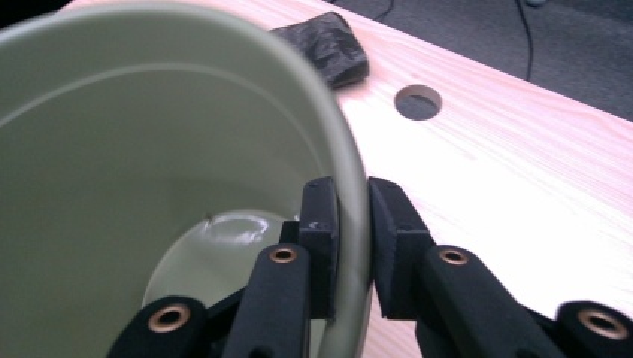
Input: What's the camera's distance to the point at 23,67, in inches? Reply in plain English.
Output: Depth: 6.3 inches.
Input: In this picture, how far from the camera is the bin at 112,149, in inches? Reply in plain English.
Output: The camera is 7.8 inches from the bin at 112,149.
Input: Please tell me the depth of the point at 444,139 as seen from the camera. (in inches) Reply in plain English.
Output: The camera is 12.7 inches from the point at 444,139.
Input: Is it more than 2 inches from the camera to the point at 342,127? Return a boolean.
Output: true
Input: Where along the depth axis is the point at 21,225, counting from the camera, in inches? Reply in plain English.
Output: The point at 21,225 sits about 7.1 inches away.
Input: Which object has the greater depth, the point at 76,255 or the point at 342,146? Reply in plain English.
Output: I think the point at 76,255.
